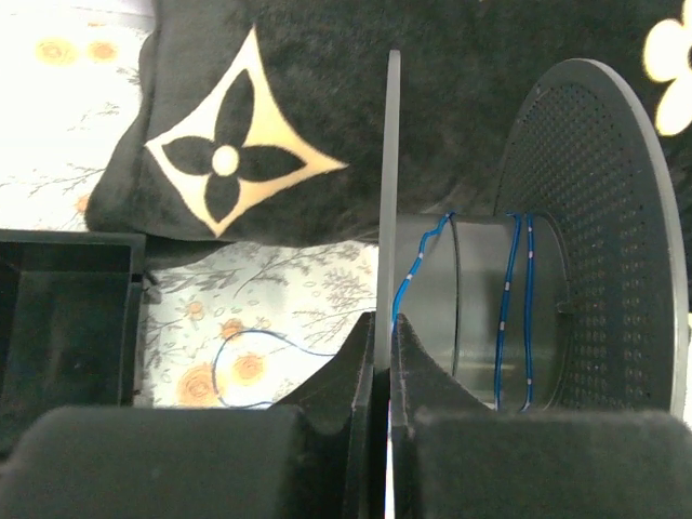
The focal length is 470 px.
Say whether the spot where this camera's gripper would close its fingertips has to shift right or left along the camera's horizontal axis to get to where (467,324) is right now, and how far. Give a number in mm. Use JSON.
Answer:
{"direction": "right", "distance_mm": 28}

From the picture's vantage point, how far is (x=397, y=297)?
6.01 inches

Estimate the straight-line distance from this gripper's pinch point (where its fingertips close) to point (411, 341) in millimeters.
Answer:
33

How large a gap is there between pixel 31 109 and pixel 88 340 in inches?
8.88

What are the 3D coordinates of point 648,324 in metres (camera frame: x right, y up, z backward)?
(0.071, -0.015, -0.103)

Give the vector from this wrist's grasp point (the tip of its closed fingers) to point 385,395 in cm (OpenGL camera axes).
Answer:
(-0.4, -1.0, 4.6)

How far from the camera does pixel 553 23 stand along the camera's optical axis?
307 millimetres

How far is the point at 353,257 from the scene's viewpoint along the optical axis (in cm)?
47.7

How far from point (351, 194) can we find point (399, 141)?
0.06m

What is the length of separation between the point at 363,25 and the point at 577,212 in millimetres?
215

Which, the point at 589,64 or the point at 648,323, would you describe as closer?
the point at 648,323

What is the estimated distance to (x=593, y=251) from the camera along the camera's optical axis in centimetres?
13.2

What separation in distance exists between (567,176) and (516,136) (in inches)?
2.58

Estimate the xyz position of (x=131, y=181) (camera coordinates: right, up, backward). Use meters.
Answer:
(-0.170, 0.062, -0.388)

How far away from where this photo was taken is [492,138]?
0.33 m

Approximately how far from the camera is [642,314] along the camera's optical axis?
4.12 inches

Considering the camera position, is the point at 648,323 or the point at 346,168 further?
the point at 346,168

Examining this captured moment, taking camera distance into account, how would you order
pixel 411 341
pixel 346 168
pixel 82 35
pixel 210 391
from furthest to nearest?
pixel 82 35
pixel 210 391
pixel 346 168
pixel 411 341

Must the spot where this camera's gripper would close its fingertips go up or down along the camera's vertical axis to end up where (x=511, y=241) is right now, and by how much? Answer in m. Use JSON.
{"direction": "up", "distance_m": 0.027}

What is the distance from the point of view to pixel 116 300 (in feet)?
1.38

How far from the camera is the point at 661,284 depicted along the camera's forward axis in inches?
3.86

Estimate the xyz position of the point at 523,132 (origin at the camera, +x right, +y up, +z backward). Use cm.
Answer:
(8.0, 5.7, -20.1)

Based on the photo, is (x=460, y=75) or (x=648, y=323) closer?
(x=648, y=323)

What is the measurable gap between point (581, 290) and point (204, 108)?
0.28 m

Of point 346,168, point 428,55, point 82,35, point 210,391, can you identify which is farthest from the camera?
point 82,35

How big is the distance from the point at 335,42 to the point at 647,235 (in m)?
0.25

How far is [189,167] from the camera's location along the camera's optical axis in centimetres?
35.5
